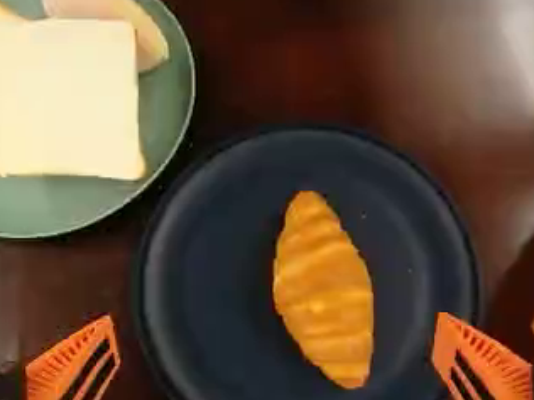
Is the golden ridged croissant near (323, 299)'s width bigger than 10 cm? no
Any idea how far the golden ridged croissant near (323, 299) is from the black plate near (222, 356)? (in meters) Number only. 0.091
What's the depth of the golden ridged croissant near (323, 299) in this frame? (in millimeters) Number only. 267
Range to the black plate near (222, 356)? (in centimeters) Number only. 29.9
